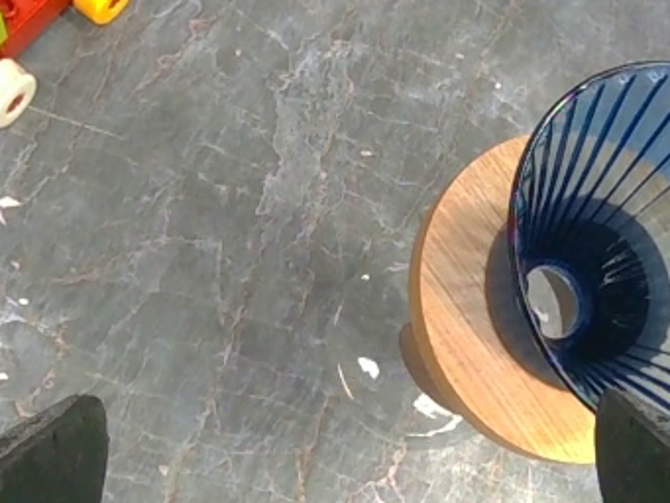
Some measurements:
Not the pixel distance, the real one: how far is the spot at pixel (162,472) from the spot at pixel (270,8)?
approx. 21.7 cm

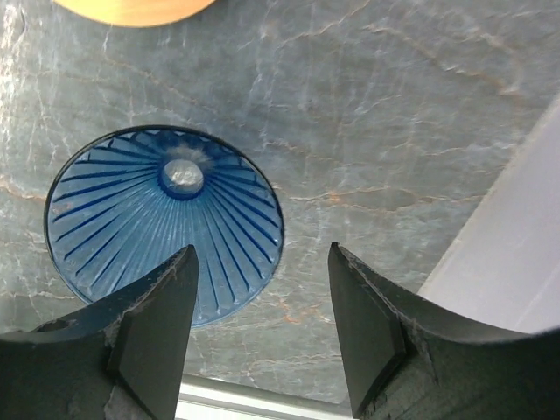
Not the pixel distance, the real one: how far is the spot at pixel (420,354) from the spot at pixel (267,126)?
approx. 17.4 cm

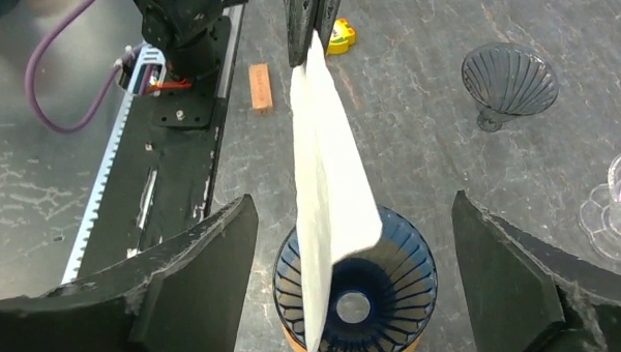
Not the pixel distance, the real one: how far is the spot at pixel (75,139) from the spot at pixel (9,25)?
approx. 24.8 cm

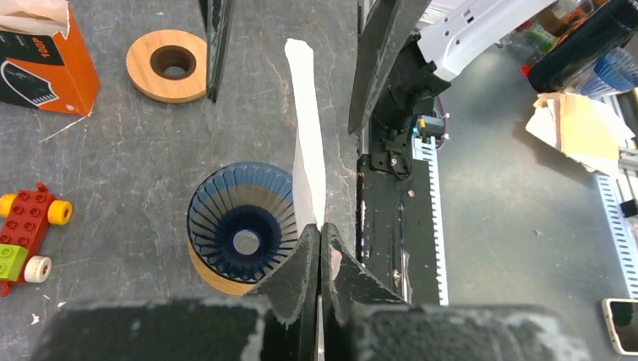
Not the pixel distance, the real one: how far is the spot at pixel (556,55) from the spot at pixel (471,92)?
approx. 17.3 cm

